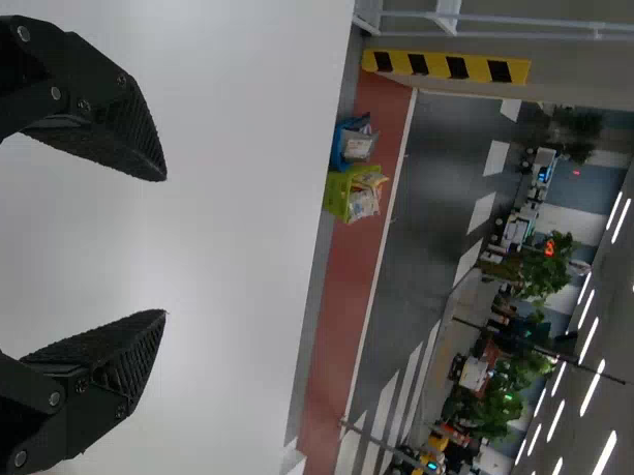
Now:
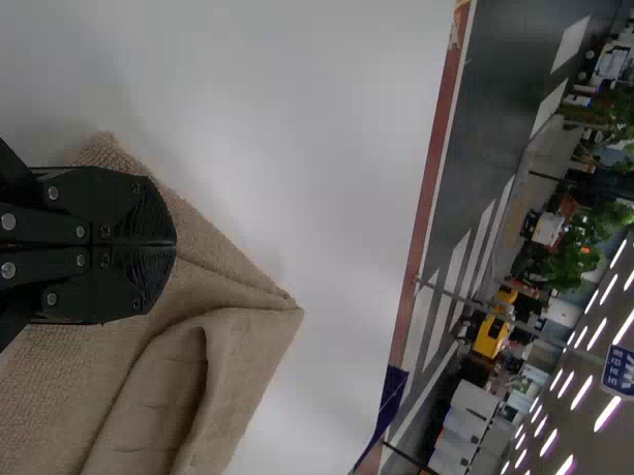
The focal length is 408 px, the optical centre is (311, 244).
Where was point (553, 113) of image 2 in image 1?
[472, 266]
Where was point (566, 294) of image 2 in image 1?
[495, 443]
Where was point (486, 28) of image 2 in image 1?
[409, 195]
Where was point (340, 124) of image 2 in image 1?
[221, 314]
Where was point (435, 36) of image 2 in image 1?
[314, 243]
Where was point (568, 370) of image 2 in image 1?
out of view
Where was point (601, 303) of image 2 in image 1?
[529, 454]
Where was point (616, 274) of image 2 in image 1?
[540, 424]
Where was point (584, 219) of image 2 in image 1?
[507, 366]
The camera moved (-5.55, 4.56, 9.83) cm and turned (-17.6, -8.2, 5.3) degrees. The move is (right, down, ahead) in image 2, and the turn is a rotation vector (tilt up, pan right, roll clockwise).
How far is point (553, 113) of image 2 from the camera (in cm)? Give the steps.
Match in image 1: (472, 266)
Lens distortion: small
With the camera's turn undone = (472, 266) rotated by (17.6, 8.2, -5.3) degrees = (548, 115)
Parallax in x = 548 - 553 = -5 px, too small to triangulate
Depth by eye: about 695.8 cm
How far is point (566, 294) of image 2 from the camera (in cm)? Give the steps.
Match in image 1: (495, 443)
Lens distortion: small
With the camera's turn undone = (495, 443) rotated by (17.6, 8.2, -5.3) degrees = (562, 294)
Parallax in x = 562 - 566 = -4 px, too small to triangulate
Depth by eye: about 1018.8 cm
